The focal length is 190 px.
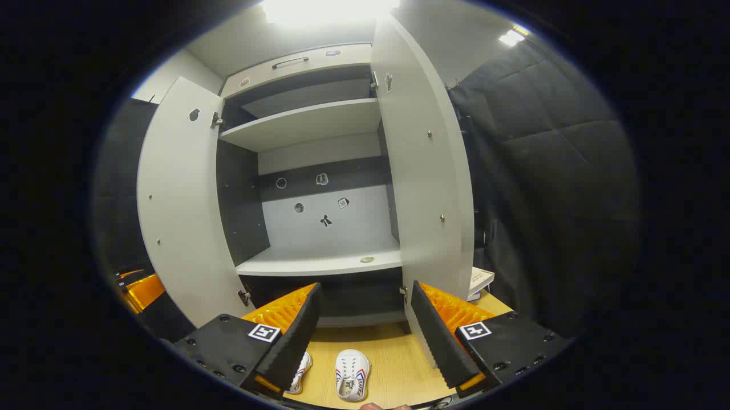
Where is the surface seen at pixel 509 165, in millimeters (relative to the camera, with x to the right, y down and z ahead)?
(683, -231, 634)

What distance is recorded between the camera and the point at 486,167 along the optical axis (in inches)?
31.79

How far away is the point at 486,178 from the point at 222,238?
1.19 meters

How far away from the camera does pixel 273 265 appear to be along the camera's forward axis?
43.6cm

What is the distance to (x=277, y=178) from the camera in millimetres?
644

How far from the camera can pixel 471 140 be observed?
0.87 m

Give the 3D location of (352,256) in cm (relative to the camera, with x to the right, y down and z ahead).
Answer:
(-3.5, 14.4, 46.9)

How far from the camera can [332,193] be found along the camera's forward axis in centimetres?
66.1

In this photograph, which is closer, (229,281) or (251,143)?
(229,281)

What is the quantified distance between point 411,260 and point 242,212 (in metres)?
0.54

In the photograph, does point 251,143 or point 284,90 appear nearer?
point 284,90

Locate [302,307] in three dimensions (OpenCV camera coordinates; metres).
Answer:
(-0.042, 0.074, 0.099)

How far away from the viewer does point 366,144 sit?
64.9 centimetres

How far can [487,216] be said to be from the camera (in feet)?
2.82

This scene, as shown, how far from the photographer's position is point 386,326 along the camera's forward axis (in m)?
0.48

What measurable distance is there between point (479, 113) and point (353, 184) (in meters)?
0.85

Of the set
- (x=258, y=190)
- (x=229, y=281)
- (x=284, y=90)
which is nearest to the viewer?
(x=229, y=281)

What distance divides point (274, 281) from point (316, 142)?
633 mm

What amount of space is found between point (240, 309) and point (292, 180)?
21.37 inches

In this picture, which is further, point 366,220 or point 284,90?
point 366,220

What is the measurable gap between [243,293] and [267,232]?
13.01 inches

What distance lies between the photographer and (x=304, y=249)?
0.59 metres

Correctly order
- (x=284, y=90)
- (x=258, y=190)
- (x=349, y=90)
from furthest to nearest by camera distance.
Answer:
(x=258, y=190)
(x=349, y=90)
(x=284, y=90)
